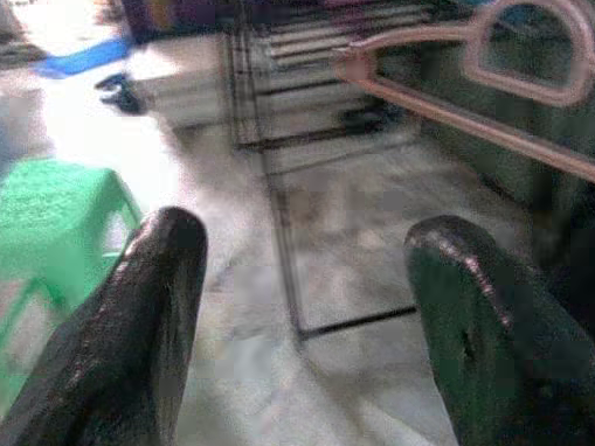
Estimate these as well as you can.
Depth reading at pixel (442, 242) (cm)?
~8.9 centimetres

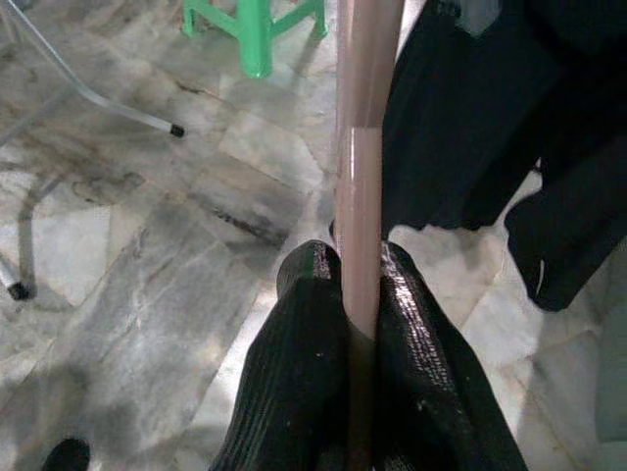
Depth reading at pixel (28, 135) (cm)?
~94.8 centimetres

